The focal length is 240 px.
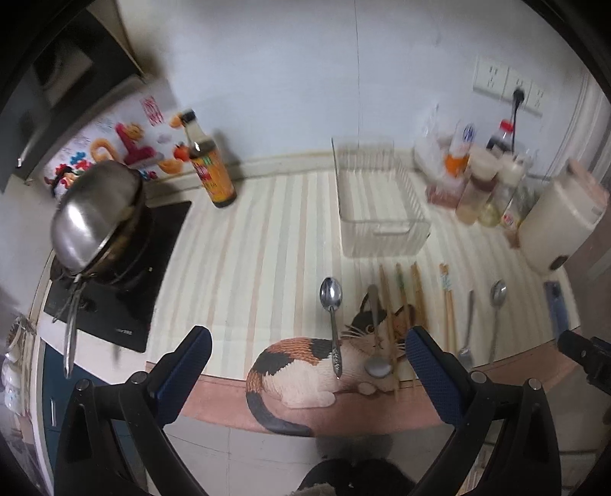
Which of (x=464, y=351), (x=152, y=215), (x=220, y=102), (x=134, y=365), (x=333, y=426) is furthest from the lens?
(x=152, y=215)

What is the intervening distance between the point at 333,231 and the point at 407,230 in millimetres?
161

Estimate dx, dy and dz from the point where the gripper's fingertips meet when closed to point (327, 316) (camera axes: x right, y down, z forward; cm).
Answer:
(3.3, 5.9, 24.2)

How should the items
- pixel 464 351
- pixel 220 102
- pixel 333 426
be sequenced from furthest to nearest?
pixel 220 102, pixel 464 351, pixel 333 426

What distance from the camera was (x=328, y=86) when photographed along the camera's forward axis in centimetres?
38.0

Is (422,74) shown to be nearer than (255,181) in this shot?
Yes

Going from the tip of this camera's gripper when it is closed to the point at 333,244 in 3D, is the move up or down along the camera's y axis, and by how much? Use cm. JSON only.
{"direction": "up", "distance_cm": 6.2}

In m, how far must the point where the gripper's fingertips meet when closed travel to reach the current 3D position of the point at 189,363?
0.069

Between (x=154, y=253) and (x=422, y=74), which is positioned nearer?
(x=422, y=74)

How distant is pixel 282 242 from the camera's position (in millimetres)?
460

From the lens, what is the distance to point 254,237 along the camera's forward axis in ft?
1.562

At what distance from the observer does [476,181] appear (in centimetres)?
34.8

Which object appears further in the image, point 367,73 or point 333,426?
point 367,73

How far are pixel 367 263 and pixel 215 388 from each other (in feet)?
1.128

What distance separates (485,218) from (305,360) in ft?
1.608

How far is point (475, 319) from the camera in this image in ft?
1.076

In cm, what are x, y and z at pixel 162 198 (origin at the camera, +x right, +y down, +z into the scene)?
(-44.2, -18.5, 60.2)

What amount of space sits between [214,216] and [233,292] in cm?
21.7

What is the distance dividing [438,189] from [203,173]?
52.0 centimetres

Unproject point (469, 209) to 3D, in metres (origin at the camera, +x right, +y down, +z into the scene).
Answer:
(0.346, -0.106, 0.405)

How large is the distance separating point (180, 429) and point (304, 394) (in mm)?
1141

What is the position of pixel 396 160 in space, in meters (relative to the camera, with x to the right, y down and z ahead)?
(0.226, -0.248, 0.522)

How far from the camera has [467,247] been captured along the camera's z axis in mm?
405

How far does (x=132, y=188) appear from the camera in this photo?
15.08 inches

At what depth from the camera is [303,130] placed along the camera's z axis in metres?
0.479

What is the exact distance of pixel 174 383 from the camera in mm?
71

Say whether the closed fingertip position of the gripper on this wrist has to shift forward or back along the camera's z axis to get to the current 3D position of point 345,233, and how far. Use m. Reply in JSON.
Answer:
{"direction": "forward", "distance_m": 0.228}
